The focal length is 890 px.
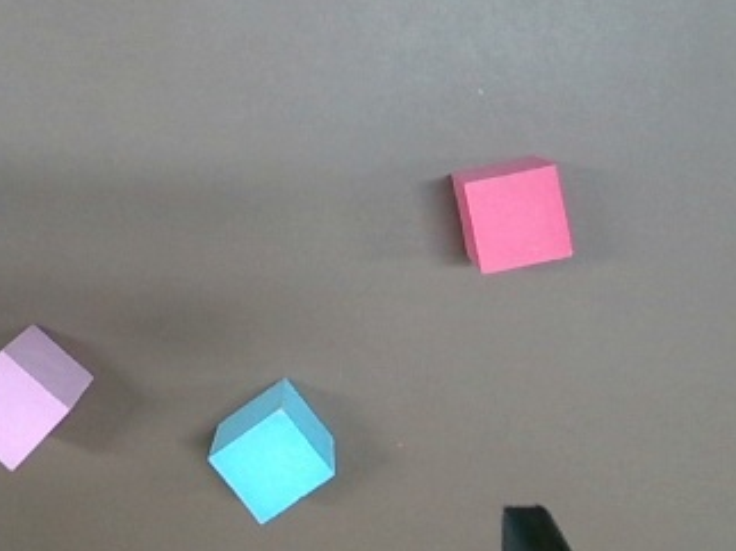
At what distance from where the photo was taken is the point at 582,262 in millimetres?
630

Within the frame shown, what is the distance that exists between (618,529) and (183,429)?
1.070 ft

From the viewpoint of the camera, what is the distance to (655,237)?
0.63m

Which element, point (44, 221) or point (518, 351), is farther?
point (518, 351)

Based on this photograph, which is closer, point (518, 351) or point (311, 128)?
point (311, 128)

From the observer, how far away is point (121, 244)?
609 mm

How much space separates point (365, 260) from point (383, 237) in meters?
0.02

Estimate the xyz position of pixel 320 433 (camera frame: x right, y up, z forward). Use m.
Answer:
(-0.034, -0.109, 0.625)

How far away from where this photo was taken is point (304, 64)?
589mm

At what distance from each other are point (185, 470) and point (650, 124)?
41.0cm

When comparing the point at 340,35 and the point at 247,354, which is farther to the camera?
the point at 247,354

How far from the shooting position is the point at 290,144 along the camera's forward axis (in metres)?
0.60

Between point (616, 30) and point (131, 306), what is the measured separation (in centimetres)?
38.5

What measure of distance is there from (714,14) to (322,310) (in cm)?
33.4

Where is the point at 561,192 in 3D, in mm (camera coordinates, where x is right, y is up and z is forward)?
(133, 58, 618)

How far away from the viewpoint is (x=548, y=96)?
603 millimetres

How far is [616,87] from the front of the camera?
604 mm

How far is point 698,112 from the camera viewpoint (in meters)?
0.61

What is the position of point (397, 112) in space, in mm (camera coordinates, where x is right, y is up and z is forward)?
(20, 112, 600)

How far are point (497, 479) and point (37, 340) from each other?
343 mm

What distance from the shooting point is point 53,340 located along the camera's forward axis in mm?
621
